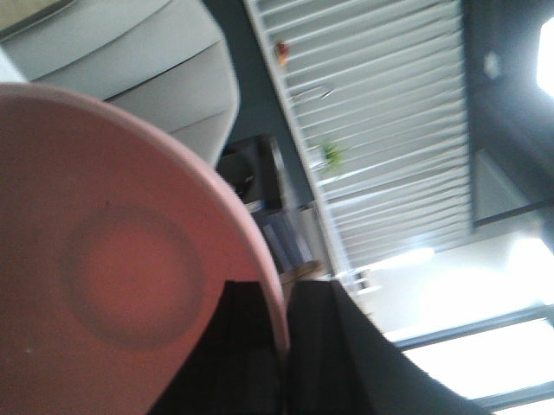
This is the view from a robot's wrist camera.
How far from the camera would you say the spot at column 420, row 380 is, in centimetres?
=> In camera coordinates, the spot at column 420, row 380 has a depth of 7.5 centimetres.
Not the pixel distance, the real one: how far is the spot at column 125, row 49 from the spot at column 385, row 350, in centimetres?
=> The spot at column 125, row 49 and the spot at column 385, row 350 sit about 94.2 centimetres from each other.
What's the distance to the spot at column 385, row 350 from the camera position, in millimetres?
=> The z-distance from the camera to the spot at column 385, row 350 is 83 millimetres.
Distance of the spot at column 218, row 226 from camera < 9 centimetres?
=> No
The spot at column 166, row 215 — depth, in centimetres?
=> In camera coordinates, the spot at column 166, row 215 has a depth of 15.5 centimetres.
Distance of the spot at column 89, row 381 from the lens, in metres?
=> From the viewpoint of this photo, the spot at column 89, row 381 is 0.158 metres away.
